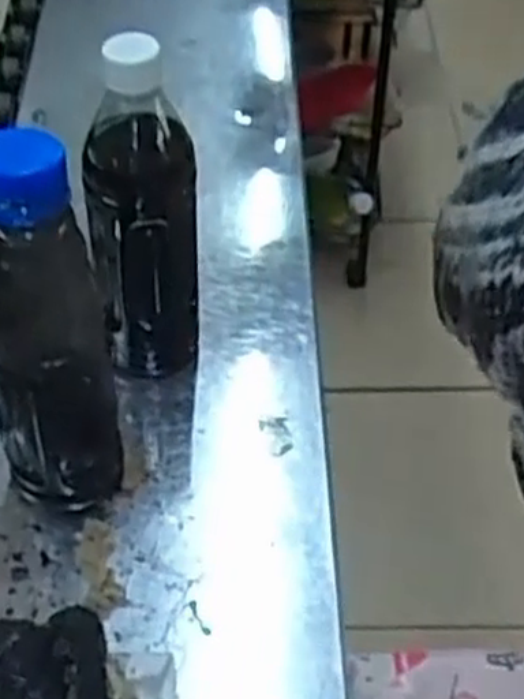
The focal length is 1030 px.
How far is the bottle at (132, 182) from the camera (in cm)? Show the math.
Edge pixels: (136, 30), (143, 376)
Actual size ≈ 19.5 cm
Apparent size = √((143 - 136)² + (376 - 30)²) = 346 px
Distance = focal length · actual size / apparent size = 1030 · 19.5 / 346 = 58.0 cm
